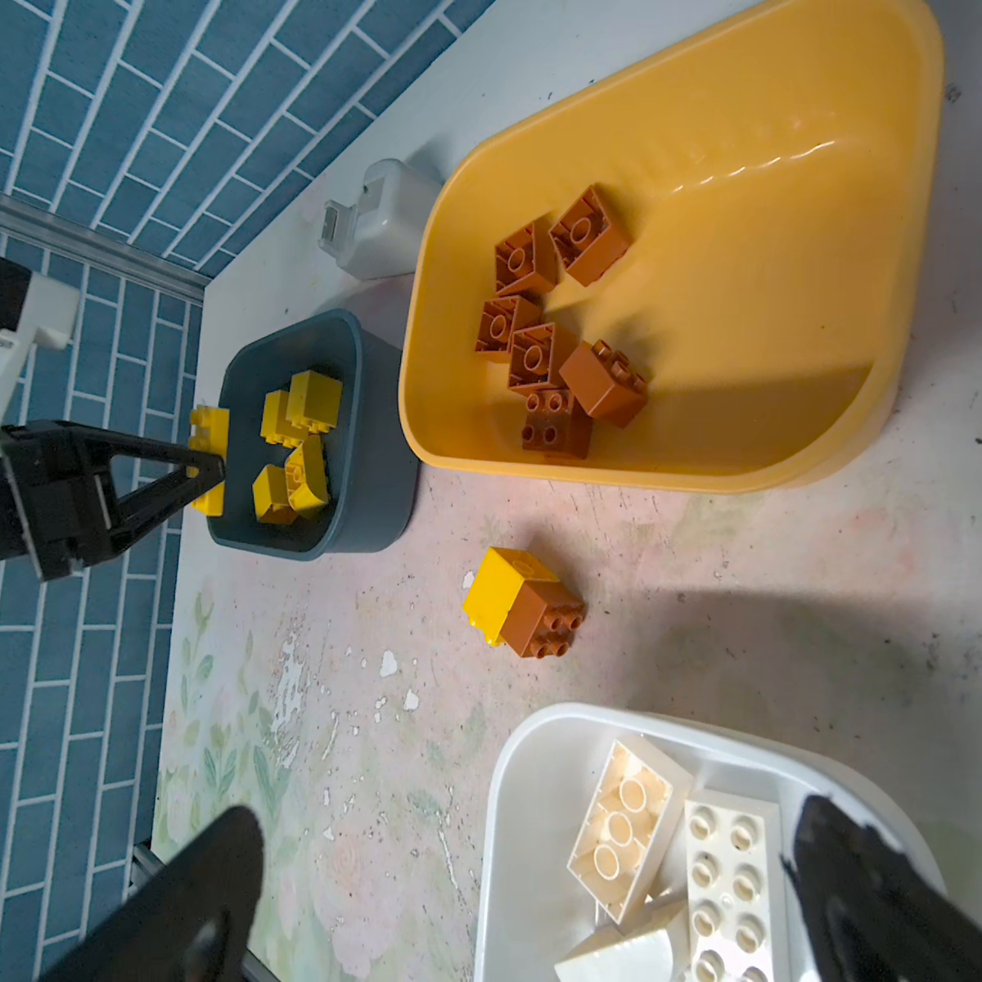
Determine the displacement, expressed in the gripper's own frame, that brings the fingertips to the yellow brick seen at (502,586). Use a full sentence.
The fingertips will meet the yellow brick seen at (502,586) after a gripper-frame move of 0.2 inches left, 3.1 inches down and 7.3 inches forward.
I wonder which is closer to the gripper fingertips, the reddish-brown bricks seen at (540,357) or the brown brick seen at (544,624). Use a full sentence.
Comparing the reddish-brown bricks seen at (540,357) with the brown brick seen at (544,624), the fingertips are nearer to the brown brick.
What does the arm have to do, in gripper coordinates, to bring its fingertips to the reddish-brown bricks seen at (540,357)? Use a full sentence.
The TCP reaches the reddish-brown bricks seen at (540,357) after a tool-frame translation of 0.7 inches right, 0.9 inches up and 9.7 inches forward.
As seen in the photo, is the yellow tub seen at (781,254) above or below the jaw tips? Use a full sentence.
In the photo, the yellow tub seen at (781,254) is above the jaw tips.
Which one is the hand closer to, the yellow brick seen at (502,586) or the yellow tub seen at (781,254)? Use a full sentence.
In the comparison of the yellow brick seen at (502,586) and the yellow tub seen at (781,254), the gripper's nearest is the yellow brick.
